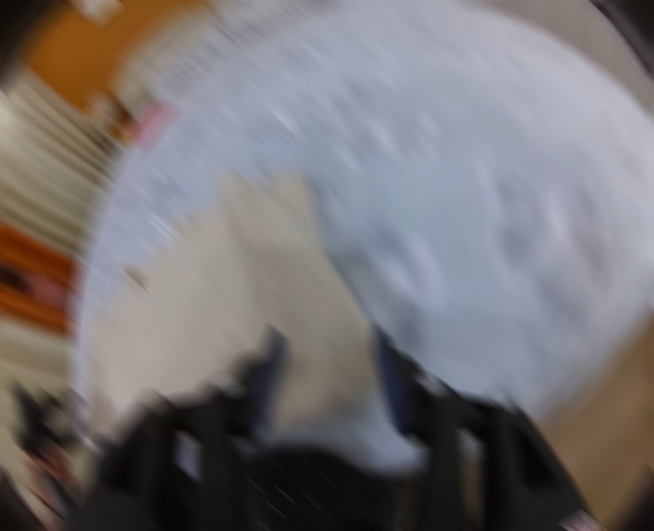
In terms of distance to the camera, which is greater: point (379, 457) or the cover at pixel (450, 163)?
The cover at pixel (450, 163)
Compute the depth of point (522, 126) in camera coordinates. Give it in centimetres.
18.3cm
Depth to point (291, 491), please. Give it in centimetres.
15.4cm
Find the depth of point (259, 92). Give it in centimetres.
41.0cm
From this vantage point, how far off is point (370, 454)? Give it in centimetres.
15.3cm
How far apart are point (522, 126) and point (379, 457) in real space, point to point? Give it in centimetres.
35.1cm
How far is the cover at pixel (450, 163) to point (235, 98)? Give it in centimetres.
50.9cm
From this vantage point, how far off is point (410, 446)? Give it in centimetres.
14.5cm
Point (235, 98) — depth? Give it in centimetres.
45.1cm
